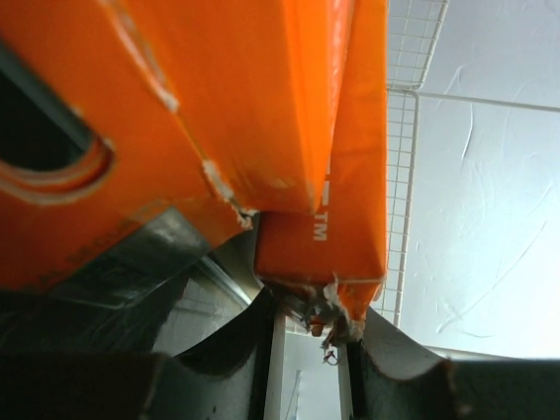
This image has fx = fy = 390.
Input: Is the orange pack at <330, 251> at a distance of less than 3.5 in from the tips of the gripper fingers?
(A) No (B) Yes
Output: B
